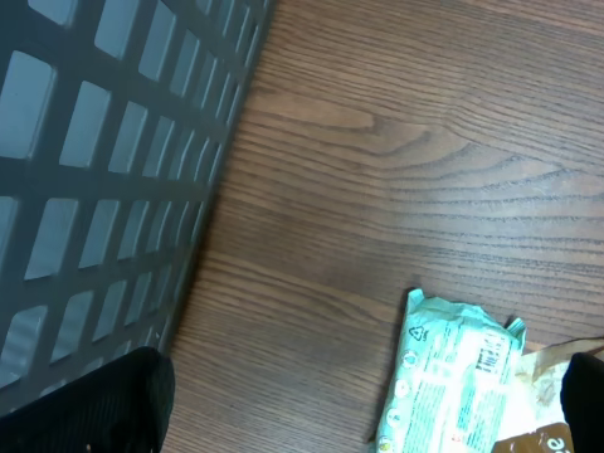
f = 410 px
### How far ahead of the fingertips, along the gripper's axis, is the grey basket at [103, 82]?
Roughly 0.067 metres.

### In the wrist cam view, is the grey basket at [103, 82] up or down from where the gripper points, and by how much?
0.057 metres up.

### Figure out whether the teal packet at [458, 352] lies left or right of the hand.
Right, that's it.

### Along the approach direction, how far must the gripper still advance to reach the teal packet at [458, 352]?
Approximately 0.126 metres.

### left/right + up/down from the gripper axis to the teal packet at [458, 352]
Shift 0.062 metres right and 0.112 metres down.

